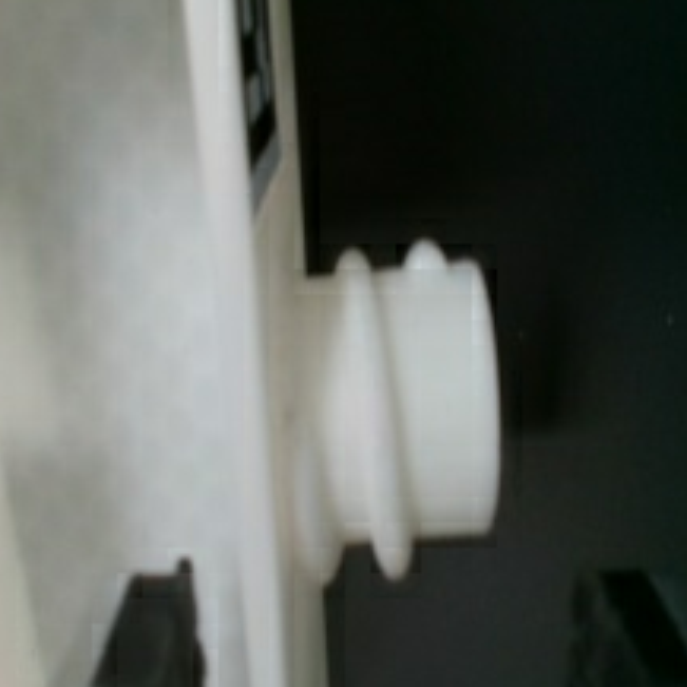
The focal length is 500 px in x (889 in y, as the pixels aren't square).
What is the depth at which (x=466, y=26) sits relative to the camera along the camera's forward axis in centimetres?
8.7

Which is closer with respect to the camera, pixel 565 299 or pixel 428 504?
pixel 428 504

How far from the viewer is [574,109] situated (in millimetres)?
89

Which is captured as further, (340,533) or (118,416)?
(118,416)

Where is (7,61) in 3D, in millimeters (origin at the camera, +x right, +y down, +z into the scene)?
(-57, -27, 86)

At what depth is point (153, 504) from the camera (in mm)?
103

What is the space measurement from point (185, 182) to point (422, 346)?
5.0 centimetres

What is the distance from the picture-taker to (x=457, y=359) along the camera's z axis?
0.061m

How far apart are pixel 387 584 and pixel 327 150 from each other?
0.054 metres

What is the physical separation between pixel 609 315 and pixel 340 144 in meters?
0.055

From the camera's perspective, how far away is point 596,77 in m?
0.088

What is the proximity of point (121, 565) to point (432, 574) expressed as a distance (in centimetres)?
6.6

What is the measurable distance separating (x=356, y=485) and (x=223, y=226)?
0.95 inches

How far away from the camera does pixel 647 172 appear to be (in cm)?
9.1

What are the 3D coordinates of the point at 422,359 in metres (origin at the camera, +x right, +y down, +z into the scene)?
(0.010, 0.001, 0.061)

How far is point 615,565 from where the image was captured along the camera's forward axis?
4.24 inches

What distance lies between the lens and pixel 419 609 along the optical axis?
0.111 metres

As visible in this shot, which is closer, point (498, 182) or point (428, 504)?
point (428, 504)

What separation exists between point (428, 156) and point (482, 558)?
0.166ft

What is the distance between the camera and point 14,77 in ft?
0.283

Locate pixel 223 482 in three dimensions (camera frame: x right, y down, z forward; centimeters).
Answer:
(-2.4, 1.6, 10.2)
